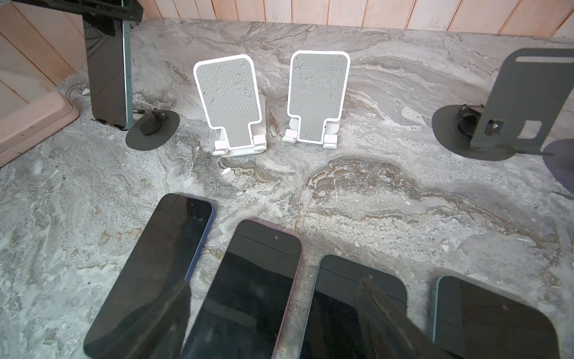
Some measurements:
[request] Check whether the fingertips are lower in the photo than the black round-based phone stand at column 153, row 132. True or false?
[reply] True.
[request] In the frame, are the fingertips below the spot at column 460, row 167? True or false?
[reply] True.
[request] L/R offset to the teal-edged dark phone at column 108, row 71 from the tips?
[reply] Left: 19.3 centimetres.
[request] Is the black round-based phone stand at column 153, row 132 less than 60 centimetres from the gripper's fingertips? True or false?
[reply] True.
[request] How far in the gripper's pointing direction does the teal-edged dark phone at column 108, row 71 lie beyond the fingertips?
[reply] 20.8 centimetres.
